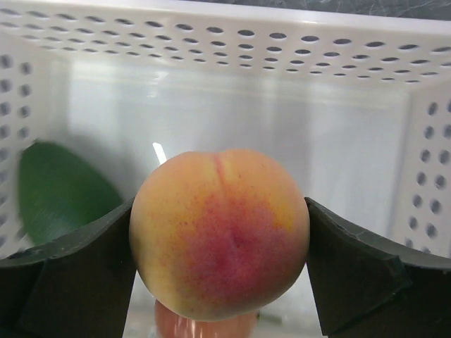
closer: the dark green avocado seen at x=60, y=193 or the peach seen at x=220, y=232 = The peach
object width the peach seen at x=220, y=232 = 3 in
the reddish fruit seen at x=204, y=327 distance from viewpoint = 6 in
